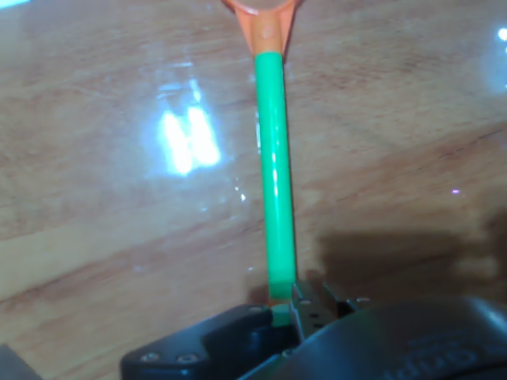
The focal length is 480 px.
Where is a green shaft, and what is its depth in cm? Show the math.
Pixel: (269, 59)
Endpoints: (262, 177), (289, 175)
Size in pixels = √((289 - 262)² + (177 - 175)²) = 27 px
Physical size ≈ 1.9 cm
Depth = focal length × physical size / size in pixels = 480 × 1.9 / 27 = 33.8 cm
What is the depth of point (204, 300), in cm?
35.4
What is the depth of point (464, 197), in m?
0.349
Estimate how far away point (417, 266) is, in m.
0.351
